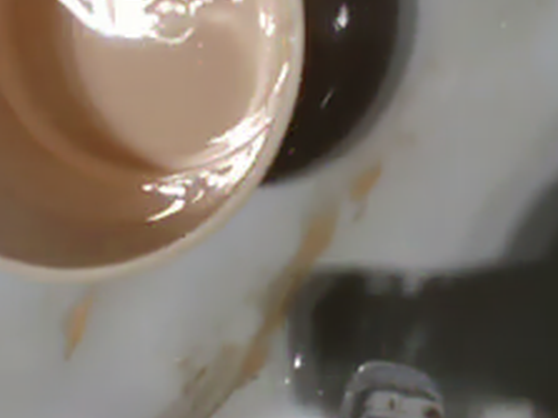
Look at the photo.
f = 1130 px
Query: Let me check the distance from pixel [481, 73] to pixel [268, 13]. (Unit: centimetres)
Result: 5.5
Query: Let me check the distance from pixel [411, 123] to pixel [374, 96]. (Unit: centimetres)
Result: 1.2
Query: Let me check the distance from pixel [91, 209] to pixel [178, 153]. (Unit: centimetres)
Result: 4.5
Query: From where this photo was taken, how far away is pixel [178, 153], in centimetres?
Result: 28.9
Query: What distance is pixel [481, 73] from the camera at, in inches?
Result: 11.4
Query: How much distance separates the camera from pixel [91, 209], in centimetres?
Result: 25.0
